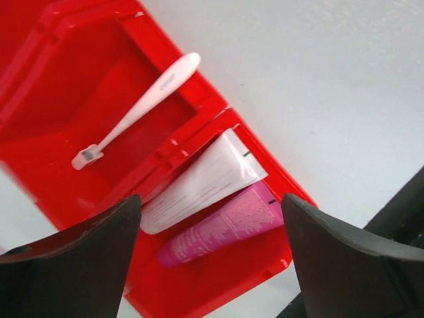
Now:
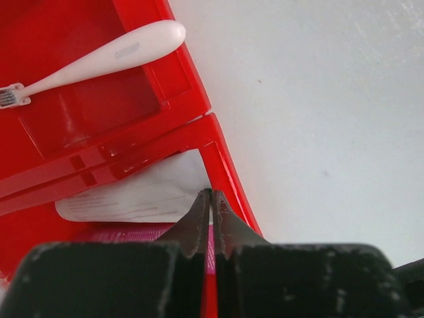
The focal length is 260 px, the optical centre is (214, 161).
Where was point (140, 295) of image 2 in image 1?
on the gripper
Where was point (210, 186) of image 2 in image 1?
moved
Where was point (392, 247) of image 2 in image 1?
[397, 173]
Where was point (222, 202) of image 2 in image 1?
on the gripper
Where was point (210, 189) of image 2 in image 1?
moved
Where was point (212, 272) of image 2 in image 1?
on the gripper
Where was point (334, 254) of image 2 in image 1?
on the gripper
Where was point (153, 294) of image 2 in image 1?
on the gripper
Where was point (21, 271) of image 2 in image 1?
on the gripper
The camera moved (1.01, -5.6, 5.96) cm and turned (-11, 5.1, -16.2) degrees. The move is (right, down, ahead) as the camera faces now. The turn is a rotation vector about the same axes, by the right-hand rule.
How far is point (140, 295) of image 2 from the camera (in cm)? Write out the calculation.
Same point in image 1: it moves with the camera, so can't triangulate
Depth ≈ 3.0 cm
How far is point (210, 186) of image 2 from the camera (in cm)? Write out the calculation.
Same point in image 1: it moved, so can't triangulate
Depth ≈ 14.9 cm
